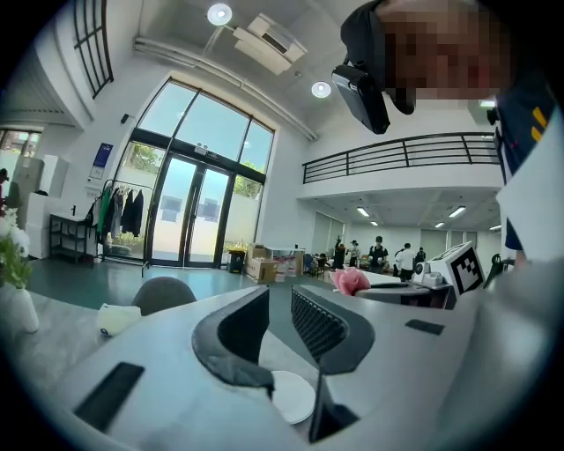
(1) Estimate depth: point (x=401, y=233). (in m)
Solution: About 4.90 meters from the camera.
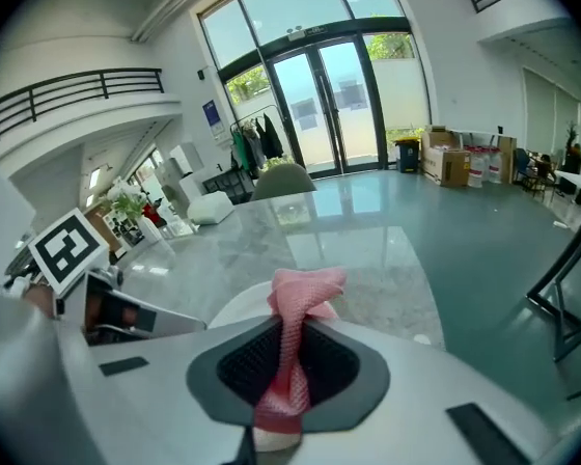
(2) Estimate depth: the pink cloth at (x=299, y=285). (in m)
Solution: About 0.11 meters from the camera.
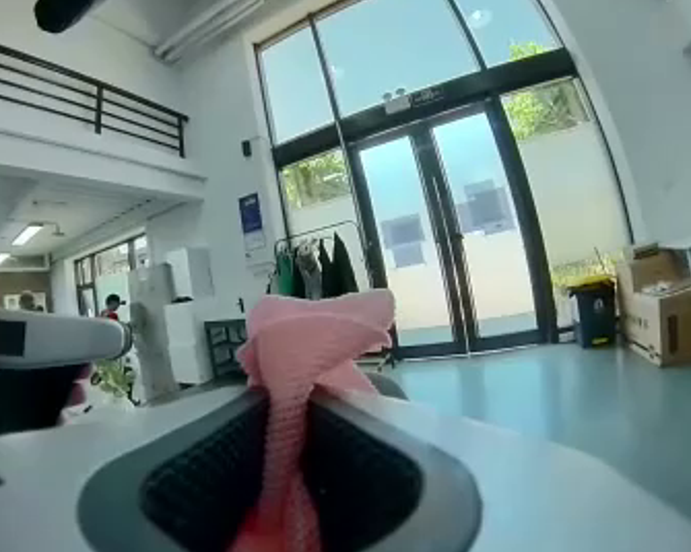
(3) Estimate depth: point (x=320, y=388). (in m)
Solution: About 0.10 meters from the camera.
